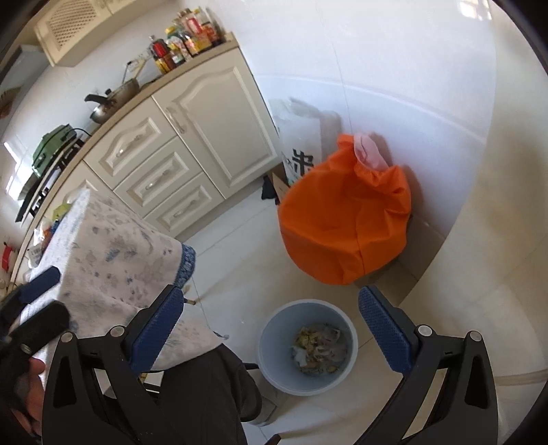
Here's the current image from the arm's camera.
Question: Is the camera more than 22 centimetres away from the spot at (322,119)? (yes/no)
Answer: yes

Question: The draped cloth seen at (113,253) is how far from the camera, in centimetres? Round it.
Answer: 26 centimetres

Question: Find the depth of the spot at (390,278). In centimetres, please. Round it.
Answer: 68 centimetres

